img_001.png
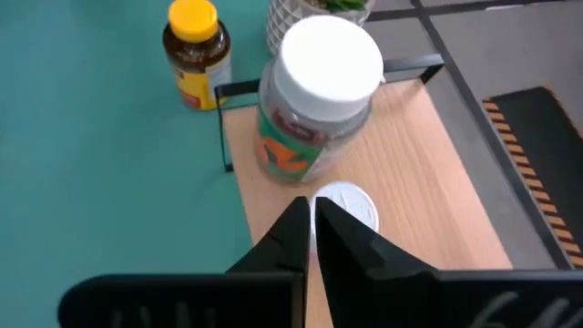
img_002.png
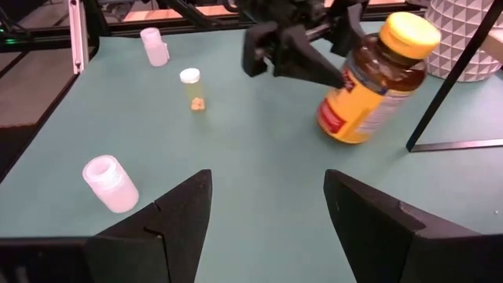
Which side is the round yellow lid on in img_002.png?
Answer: right
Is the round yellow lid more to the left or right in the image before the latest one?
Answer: left
